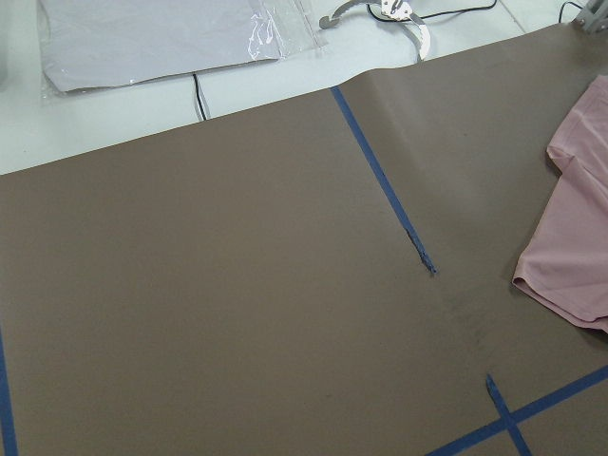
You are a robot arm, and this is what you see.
Given point <147, 382> and point <552, 276>, the farther one from the lens is point <552, 276>.
Given point <300, 370> and point <242, 36>, the farther one from the lens is point <242, 36>.
Given point <606, 424> and point <433, 38>, the farther one from the lens is point <433, 38>.
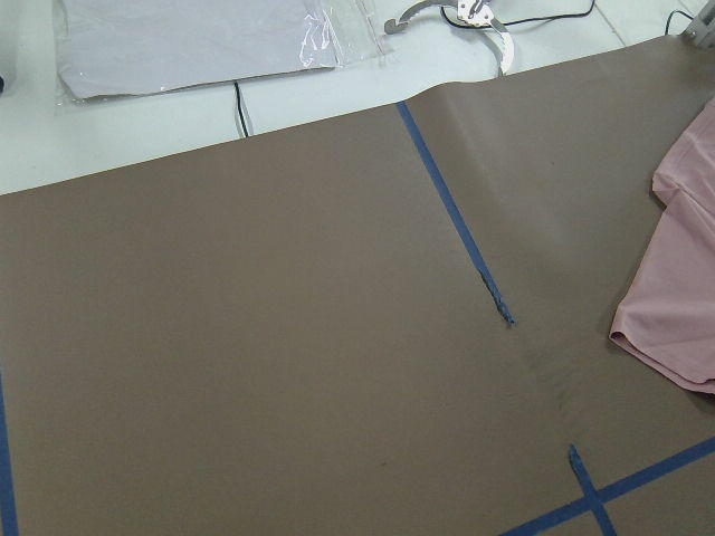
Given point <123, 221> and point <648, 44>, the farther one from the lens is point <648, 44>.
Given point <636, 82> and point <636, 329>, the farther one from the lens is point <636, 82>.
Given point <388, 367> and point <368, 169>, the farther one from the lens is point <368, 169>.
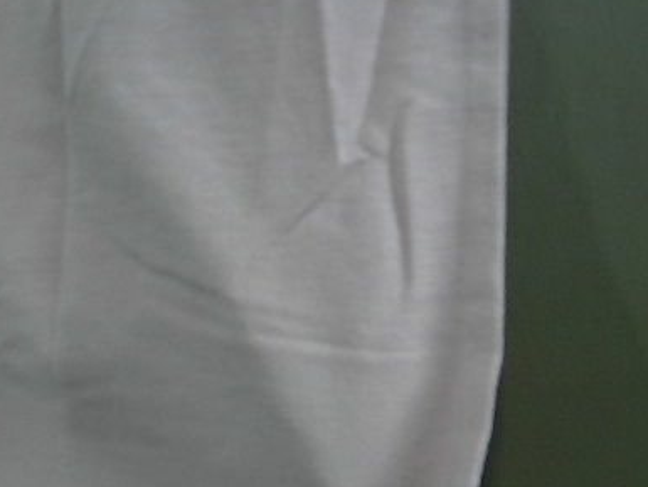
Given point <51, 213> and point <623, 309>, the farther one from the lens is point <51, 213>.
